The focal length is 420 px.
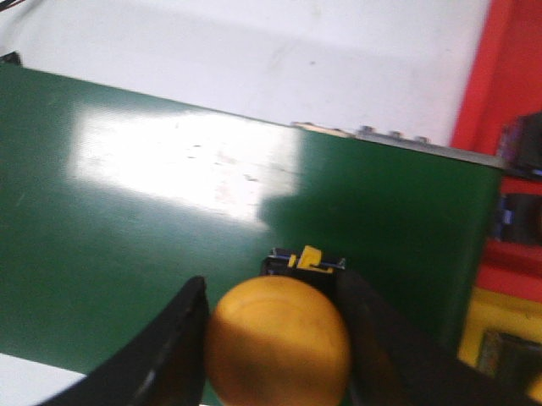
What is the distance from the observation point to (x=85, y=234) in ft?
0.716

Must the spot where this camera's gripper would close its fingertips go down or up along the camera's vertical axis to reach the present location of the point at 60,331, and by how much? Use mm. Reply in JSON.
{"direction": "down", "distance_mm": 40}

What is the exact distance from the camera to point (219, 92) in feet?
0.946

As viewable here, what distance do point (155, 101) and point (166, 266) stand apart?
0.086 metres

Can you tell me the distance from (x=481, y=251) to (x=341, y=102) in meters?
0.130

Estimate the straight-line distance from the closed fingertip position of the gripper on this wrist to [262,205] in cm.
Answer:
9.9

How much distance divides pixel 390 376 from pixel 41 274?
20.4 centimetres

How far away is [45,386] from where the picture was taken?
11.41 inches

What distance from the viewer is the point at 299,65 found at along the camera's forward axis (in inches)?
11.29

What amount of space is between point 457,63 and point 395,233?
0.469ft

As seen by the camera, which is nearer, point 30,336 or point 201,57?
point 30,336

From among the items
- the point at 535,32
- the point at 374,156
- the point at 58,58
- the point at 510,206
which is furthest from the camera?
the point at 58,58

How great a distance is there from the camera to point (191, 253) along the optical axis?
8.43 inches

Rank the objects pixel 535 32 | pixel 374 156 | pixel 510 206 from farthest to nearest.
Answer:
pixel 535 32 > pixel 510 206 > pixel 374 156

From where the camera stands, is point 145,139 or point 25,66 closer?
point 145,139

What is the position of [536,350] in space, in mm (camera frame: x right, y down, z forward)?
(149, 88, 234)

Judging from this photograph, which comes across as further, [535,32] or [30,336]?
[535,32]

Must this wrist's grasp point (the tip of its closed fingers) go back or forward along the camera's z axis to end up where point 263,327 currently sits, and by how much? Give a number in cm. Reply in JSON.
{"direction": "back", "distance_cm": 2.4}

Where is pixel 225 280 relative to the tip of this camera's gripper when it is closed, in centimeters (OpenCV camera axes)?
(-2.5, 1.3, 9.6)

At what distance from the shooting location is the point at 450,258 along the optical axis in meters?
0.205

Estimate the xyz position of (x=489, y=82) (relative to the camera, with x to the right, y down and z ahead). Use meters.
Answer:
(0.130, -0.065, 0.246)

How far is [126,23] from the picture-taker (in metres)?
0.296

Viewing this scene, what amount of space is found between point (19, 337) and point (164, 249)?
0.292 feet

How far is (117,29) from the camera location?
29.5cm

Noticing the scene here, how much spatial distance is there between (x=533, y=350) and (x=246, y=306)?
0.215 metres

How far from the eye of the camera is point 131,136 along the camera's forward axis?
0.715ft

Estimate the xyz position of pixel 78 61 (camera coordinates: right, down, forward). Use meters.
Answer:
(-0.133, -0.092, 0.294)
